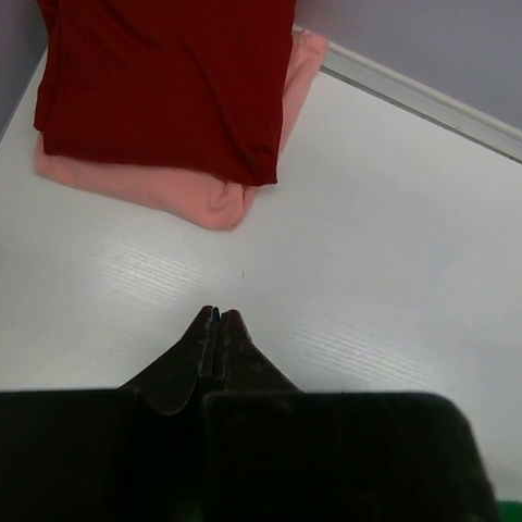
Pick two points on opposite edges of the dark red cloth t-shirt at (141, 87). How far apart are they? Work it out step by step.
True span ≈ 22.6 cm
Endpoints: (40, 84), (282, 93)
Apparent span = √((282 - 40)² + (93 - 84)²) = 242 px
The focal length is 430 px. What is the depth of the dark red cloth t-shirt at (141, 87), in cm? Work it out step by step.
Depth = focal length · true span / apparent span = 430 · 22.6 / 242 = 40.2 cm
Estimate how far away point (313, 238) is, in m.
0.45
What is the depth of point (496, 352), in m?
0.46
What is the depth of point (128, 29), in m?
0.38
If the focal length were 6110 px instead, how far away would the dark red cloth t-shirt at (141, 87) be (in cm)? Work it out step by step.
Depth = focal length · true span / apparent span = 6110 · 22.6 / 242 = 570.6 cm
